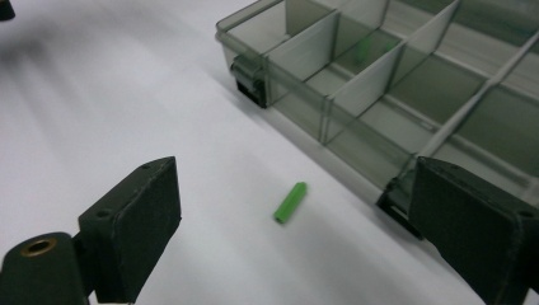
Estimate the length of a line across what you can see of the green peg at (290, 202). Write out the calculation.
Actual span ≈ 2.6 cm
Edges: (277, 222), (305, 183)
Span in the image = sqrt((305 - 277)^2 + (222 - 183)^2) = 48 px
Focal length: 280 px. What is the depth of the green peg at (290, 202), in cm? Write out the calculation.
Depth = focal length * actual span / span in the image = 280 * 2.6 / 48 = 15.2 cm
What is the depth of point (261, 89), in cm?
17.1
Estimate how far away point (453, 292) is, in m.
0.120
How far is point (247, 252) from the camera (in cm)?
13.7
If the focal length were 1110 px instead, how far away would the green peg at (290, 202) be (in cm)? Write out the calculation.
Depth = focal length * actual span / span in the image = 1110 * 2.6 / 48 = 60.1 cm
